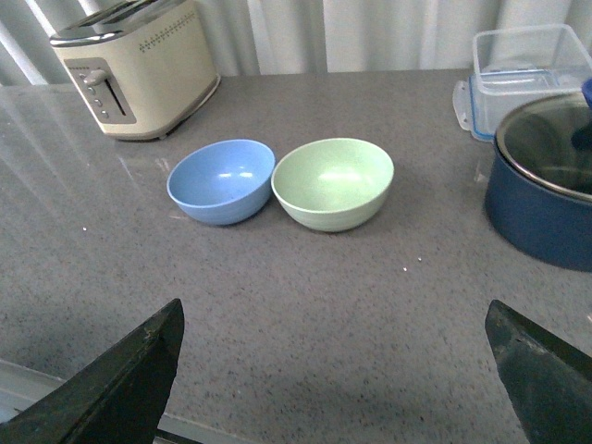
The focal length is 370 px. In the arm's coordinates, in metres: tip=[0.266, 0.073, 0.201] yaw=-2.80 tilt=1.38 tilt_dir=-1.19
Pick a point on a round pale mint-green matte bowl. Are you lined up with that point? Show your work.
Round pale mint-green matte bowl: at (331, 184)
Going straight down, the gripper lands: below the picture
Offset right in the picture ≈ -0.002 m
Offset up in the picture ≈ 0.322 m
Picture right, in the arm's axes = (cos(yaw), sin(yaw)) = (cos(-2.80), sin(-2.80)) = (-0.942, -0.335)
Picture up, in the arm's axes = (-sin(yaw), cos(yaw)) = (0.335, -0.942)
Move = offset right · picture right + offset up · picture up = -0.002 · (-0.942, -0.335) + 0.322 · (0.335, -0.942) = (0.110, -0.303) m
Target = tip + move = (0.266, 0.073) + (0.110, -0.303) = (0.376, -0.230) m
Length of the move = √(0.110² + (-0.303)²) = 0.322 m
Lined up (within 0.02 m)? 0.322 ≥ 0.02, so no
